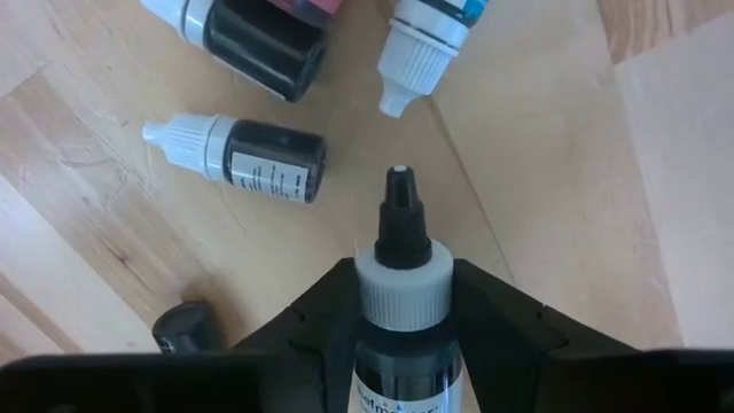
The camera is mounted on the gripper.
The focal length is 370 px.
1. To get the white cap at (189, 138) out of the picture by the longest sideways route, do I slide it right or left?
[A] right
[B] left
A
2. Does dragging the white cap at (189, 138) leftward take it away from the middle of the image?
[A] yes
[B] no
A
